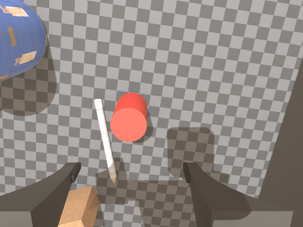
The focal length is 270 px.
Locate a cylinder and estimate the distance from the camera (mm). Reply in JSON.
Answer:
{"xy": [129, 117], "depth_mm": 248}

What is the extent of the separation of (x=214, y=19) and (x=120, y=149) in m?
0.18

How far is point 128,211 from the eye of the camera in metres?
0.35

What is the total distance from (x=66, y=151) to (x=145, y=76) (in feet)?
0.42

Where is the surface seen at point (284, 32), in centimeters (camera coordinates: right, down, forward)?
(13.6, -8.3, 27.8)

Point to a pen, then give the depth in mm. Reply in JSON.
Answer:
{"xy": [105, 139], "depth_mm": 305}

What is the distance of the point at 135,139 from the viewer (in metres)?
0.26

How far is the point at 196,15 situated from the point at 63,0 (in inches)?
5.18

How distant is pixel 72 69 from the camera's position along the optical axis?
0.29 meters

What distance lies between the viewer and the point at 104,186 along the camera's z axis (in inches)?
13.15

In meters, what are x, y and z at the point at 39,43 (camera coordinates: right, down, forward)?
(-0.106, -0.066, 0.256)

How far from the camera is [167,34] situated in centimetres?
27.7

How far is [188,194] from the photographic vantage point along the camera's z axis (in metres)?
0.34

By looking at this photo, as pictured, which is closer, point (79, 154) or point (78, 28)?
point (78, 28)

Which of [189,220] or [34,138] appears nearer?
[34,138]

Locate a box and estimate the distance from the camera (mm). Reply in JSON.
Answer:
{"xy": [80, 208], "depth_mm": 293}

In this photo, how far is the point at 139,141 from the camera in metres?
0.32

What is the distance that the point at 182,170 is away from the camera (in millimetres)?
328

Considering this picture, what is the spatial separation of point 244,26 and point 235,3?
25 mm

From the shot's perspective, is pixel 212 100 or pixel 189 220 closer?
pixel 212 100
